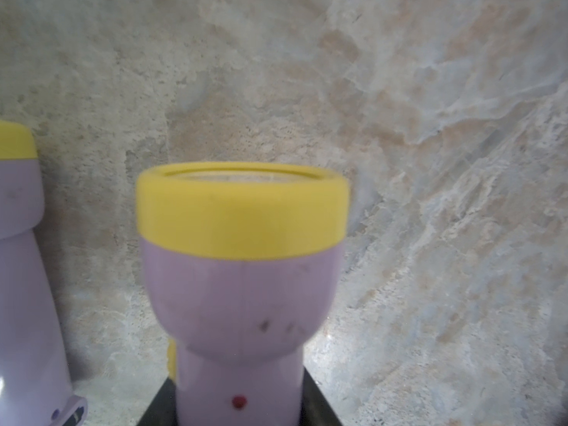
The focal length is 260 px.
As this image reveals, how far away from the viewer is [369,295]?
133 mm

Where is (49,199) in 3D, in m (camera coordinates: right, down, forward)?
(-0.096, -0.005, 0.091)

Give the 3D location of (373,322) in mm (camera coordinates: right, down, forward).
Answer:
(43, 51, 135)

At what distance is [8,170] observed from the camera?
0.066 meters

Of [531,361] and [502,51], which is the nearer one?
[502,51]

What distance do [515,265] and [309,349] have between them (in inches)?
4.30

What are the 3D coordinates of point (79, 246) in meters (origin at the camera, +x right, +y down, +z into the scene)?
(-0.087, 0.013, 0.096)

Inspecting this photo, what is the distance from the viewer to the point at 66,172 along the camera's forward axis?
91mm

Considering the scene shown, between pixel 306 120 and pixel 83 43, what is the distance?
0.088m

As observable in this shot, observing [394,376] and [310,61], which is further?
[394,376]

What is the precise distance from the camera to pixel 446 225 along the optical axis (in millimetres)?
135

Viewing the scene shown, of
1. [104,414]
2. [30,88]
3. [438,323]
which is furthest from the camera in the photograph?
[438,323]

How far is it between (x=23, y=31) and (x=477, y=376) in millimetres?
255

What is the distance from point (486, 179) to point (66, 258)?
18.9 centimetres

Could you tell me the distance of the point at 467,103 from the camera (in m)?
0.127

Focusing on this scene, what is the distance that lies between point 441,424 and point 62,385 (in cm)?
19.7

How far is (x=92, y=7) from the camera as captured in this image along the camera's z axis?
8.6cm

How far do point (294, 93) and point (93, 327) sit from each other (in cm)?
13.0

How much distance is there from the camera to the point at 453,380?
6.04 inches

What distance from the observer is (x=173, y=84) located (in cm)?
9.7

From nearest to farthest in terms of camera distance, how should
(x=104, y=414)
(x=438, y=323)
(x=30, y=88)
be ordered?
(x=30, y=88), (x=104, y=414), (x=438, y=323)

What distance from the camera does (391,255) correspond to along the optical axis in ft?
0.431
